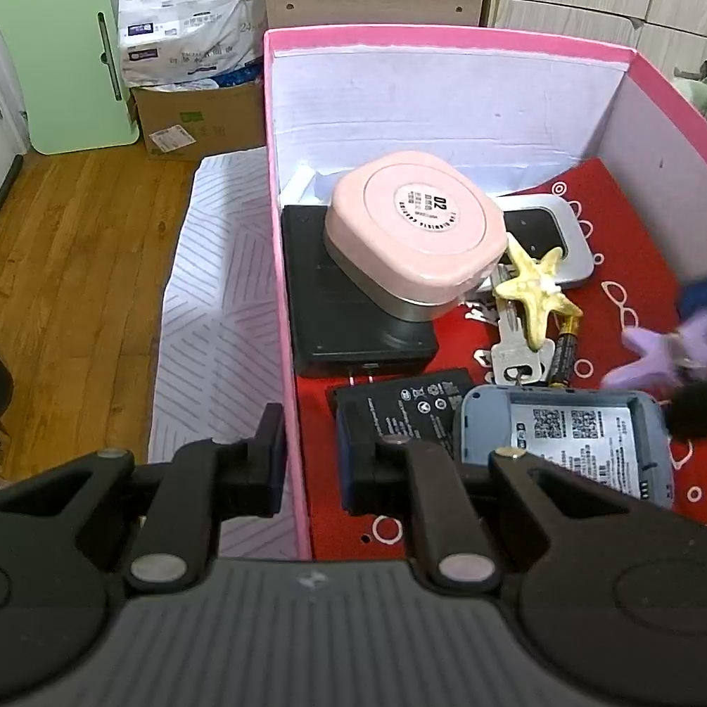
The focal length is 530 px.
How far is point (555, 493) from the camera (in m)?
0.078
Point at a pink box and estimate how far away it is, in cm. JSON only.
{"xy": [513, 108], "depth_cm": 26.3}
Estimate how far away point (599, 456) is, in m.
0.181
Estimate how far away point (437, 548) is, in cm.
6.3
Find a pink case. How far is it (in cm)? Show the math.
Position in the image: (416, 235)
Opposite edges: (350, 171), (472, 288)
Size in pixels = sqrt((472 - 350)**2 + (288 - 171)**2) = 169 px
Actual size ~ 7.3 cm
Depth = focal length * actual size / size in pixels = 530 * 7.3 / 169 = 22.9 cm
